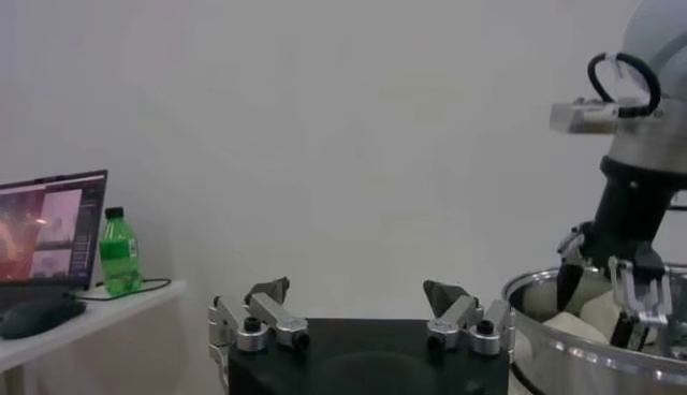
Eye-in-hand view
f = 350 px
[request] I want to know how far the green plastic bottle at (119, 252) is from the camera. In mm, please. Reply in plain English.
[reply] From the viewpoint of this photo, the green plastic bottle at (119, 252) is 668 mm away.
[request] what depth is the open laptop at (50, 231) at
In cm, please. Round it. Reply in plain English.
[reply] The distance between the lens and the open laptop at (50, 231) is 78 cm.
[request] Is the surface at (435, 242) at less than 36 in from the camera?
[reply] Yes
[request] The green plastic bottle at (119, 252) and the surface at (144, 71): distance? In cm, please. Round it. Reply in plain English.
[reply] Measured in 3D, the distance from the green plastic bottle at (119, 252) to the surface at (144, 71) is 46 cm.
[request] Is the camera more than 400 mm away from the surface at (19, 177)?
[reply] Yes
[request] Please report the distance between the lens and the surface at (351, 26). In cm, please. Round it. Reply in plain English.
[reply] The surface at (351, 26) has a depth from the camera of 71 cm.
